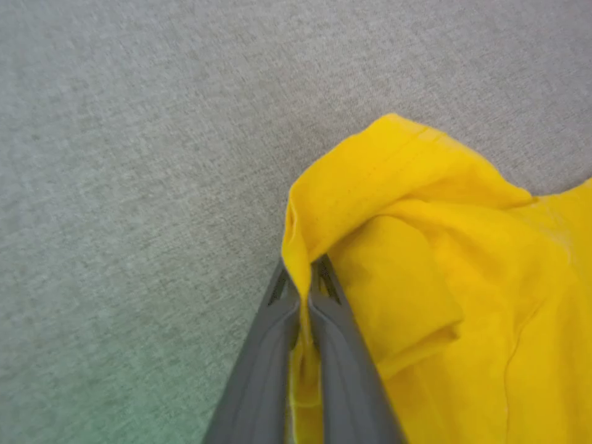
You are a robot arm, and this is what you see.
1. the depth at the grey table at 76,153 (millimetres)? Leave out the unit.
104
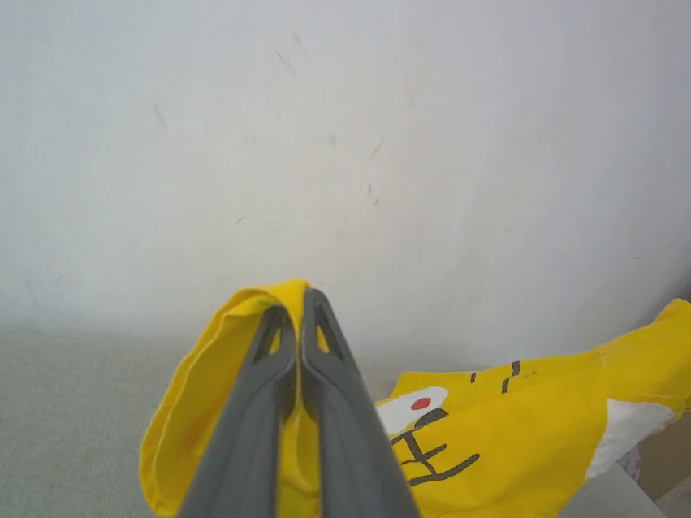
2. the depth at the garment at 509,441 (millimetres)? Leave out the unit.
281
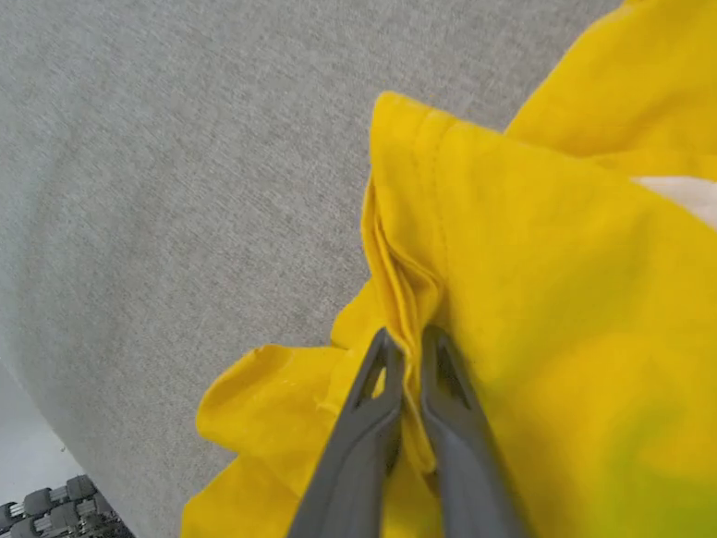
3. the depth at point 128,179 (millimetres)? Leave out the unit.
179
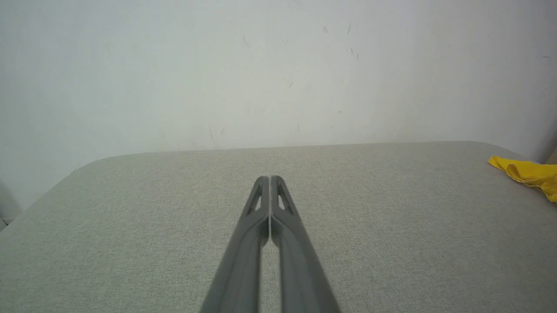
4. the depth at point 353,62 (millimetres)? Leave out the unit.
592
